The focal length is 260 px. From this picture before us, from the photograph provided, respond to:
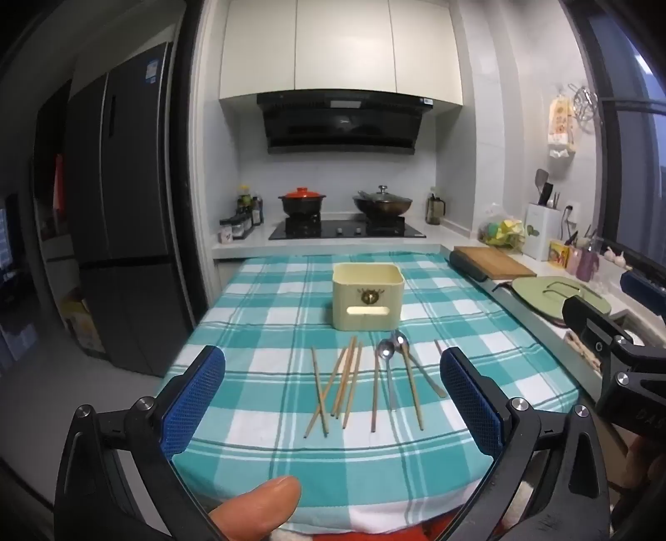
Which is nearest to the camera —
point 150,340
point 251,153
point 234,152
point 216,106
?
point 216,106

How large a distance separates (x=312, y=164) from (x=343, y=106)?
42.8 centimetres

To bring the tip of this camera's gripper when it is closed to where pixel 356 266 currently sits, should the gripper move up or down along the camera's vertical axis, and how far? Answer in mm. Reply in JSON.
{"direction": "up", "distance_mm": 57}

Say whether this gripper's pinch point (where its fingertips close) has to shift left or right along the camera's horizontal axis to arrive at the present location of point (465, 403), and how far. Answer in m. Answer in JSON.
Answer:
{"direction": "right", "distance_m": 0.052}

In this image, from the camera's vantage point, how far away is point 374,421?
0.352m

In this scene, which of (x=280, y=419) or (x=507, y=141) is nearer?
(x=280, y=419)

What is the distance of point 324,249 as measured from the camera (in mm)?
1078

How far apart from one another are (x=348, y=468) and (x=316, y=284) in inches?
24.01

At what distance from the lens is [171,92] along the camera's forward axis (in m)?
0.707

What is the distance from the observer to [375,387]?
421mm

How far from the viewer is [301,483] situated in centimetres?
24.9

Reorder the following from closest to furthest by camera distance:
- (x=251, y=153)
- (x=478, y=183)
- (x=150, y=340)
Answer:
(x=478, y=183) < (x=150, y=340) < (x=251, y=153)

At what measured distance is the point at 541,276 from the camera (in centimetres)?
66.2

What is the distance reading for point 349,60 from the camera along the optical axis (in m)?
0.921

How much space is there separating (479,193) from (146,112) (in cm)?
161.9

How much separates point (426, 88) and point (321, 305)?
3.880 ft

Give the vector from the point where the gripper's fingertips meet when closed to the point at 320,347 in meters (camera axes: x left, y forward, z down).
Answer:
(0.021, 0.406, 0.119)

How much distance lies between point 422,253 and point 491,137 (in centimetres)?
72.9

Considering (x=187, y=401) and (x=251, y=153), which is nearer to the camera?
(x=187, y=401)

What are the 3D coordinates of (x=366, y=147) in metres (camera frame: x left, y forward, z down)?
(-0.222, 1.435, -0.789)

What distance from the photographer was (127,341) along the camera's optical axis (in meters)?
1.162

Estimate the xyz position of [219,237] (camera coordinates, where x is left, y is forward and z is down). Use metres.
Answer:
(0.526, 1.129, -0.181)

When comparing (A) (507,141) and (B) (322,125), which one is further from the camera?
(B) (322,125)

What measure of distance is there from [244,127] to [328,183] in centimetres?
65.2

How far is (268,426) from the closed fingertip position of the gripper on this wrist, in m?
0.303

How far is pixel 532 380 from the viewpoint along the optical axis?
373 millimetres

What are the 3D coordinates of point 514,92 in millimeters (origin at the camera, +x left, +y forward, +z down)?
(-905, 767, -903)
